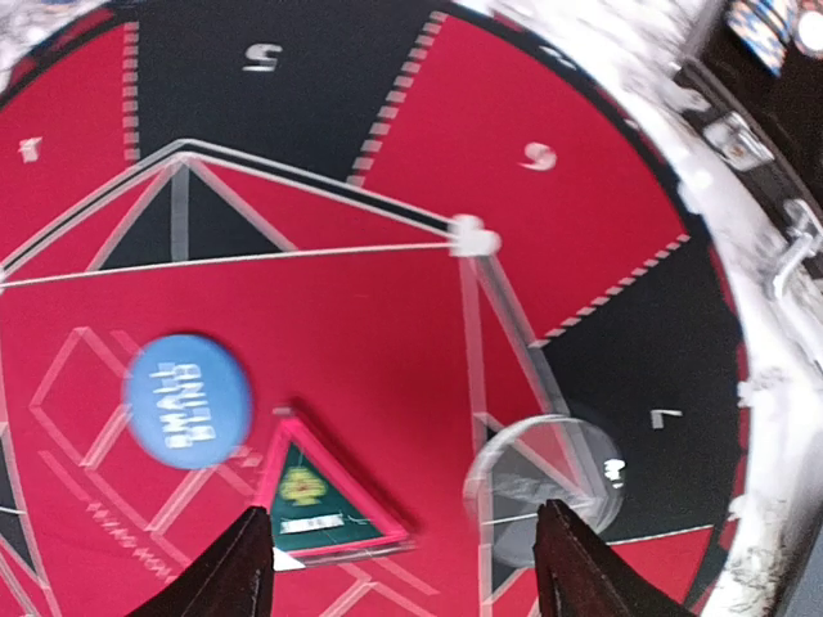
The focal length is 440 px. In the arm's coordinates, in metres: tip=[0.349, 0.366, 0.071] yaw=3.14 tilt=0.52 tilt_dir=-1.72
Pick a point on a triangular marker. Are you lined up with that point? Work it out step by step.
Triangular marker: at (327, 517)
Going straight down, the gripper lands at: (390, 462)
Error right in the image ≈ -0.023 m
Error up in the image ≈ -0.020 m
Image right, in the arm's axes = (cos(yaw), sin(yaw)) = (cos(3.14), sin(3.14)) = (-1.000, 0.002)
Image up, in the arm's axes = (-sin(yaw), cos(yaw)) = (-0.002, -1.000)
Move = error right × image right + error up × image up = -0.023 × (-1.000, 0.002) + (-0.020) × (-0.002, -1.000) = (0.023, 0.020) m
Target = tip + move = (0.349, 0.366) + (0.023, 0.020) = (0.372, 0.386) m
Distance to move = √(0.023² + 0.020²) = 0.030 m
Lined up (within 0.02 m)? 0.030 ≥ 0.02, so no
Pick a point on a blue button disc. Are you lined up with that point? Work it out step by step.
Blue button disc: at (187, 388)
Going straight down, the gripper lands at: (390, 462)
Error right in the image ≈ -0.072 m
Error up in the image ≈ 0.026 m
Image right, in the arm's axes = (cos(yaw), sin(yaw)) = (cos(3.14), sin(3.14)) = (-1.000, 0.002)
Image up, in the arm's axes = (-sin(yaw), cos(yaw)) = (-0.002, -1.000)
Move = error right × image right + error up × image up = -0.072 × (-1.000, 0.002) + 0.026 × (-0.002, -1.000) = (0.072, -0.026) m
Target = tip + move = (0.349, 0.366) + (0.072, -0.026) = (0.421, 0.340) m
Distance to move = √(0.072² + (-0.026)²) = 0.077 m
Lined up (within 0.02 m)? 0.077 ≥ 0.02, so no
